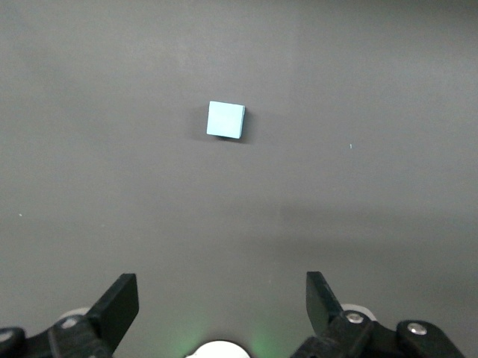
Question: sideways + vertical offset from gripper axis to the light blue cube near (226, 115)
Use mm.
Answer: It's 16 mm left and 149 mm up in the gripper's frame.

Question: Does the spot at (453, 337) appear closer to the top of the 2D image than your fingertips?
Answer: No.

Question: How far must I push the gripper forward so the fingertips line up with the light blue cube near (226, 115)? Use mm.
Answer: Roughly 366 mm ahead of the tips.

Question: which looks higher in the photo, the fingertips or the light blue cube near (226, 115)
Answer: In the photo, the light blue cube near (226, 115) appears higher than the fingertips.

